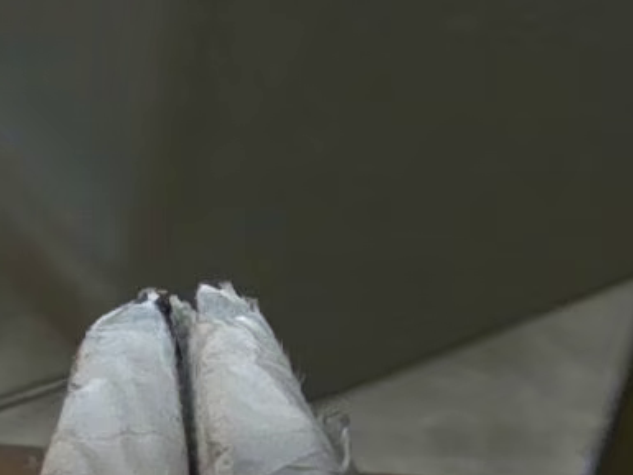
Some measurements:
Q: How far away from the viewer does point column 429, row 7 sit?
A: 12.3 in.
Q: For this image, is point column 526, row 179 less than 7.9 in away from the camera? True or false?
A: False.
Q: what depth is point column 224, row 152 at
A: 11.6 in.
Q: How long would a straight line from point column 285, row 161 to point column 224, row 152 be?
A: 0.9 in.
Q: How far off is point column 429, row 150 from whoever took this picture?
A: 13.8 in.
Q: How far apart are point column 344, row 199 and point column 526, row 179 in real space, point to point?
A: 3.2 in.
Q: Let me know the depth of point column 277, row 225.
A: 12.8 in.
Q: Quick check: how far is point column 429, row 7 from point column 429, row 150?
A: 2.0 in.
